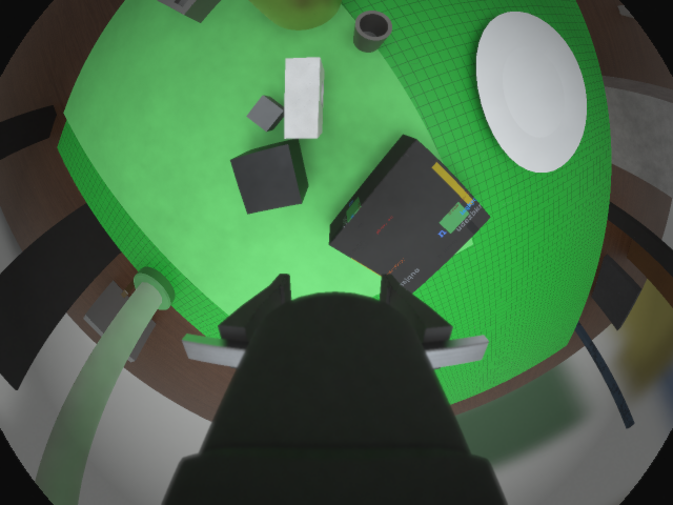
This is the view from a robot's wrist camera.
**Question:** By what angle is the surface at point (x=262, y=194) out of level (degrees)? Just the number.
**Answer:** 0

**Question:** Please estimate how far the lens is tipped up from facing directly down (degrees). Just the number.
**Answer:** 33

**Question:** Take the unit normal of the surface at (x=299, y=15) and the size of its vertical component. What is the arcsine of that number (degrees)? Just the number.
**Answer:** 3

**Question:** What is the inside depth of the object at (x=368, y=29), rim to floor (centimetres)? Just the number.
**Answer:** 4.7

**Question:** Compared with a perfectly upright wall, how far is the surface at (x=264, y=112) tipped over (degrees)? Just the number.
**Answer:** 90

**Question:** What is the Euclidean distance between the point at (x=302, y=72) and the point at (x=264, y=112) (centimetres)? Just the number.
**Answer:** 6.2

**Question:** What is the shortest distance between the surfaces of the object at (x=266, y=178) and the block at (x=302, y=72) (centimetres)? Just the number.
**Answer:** 0.5

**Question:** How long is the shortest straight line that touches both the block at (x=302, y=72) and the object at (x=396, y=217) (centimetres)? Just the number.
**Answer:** 6.9

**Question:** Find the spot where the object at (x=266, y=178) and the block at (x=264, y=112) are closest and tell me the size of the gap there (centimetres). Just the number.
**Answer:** 1.5

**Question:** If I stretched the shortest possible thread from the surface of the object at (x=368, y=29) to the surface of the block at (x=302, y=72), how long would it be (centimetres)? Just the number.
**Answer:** 4.1

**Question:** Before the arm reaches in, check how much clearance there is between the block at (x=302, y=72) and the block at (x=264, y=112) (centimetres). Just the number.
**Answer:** 0.8

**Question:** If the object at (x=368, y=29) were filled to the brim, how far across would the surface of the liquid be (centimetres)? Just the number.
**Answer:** 2.4

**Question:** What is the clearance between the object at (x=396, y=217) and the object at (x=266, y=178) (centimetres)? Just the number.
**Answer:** 4.8

